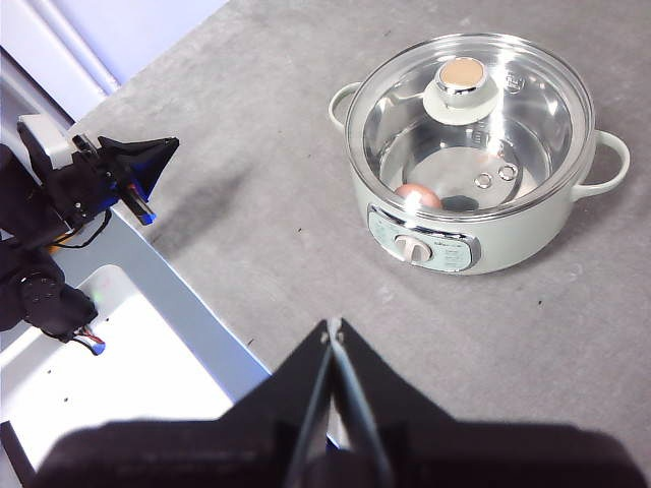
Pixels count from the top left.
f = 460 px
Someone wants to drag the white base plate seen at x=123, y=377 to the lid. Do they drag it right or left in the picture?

right

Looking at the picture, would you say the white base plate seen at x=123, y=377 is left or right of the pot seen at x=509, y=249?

left

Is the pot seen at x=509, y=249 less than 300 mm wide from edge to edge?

Yes

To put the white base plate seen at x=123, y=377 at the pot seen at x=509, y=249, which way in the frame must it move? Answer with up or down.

up

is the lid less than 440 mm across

Yes

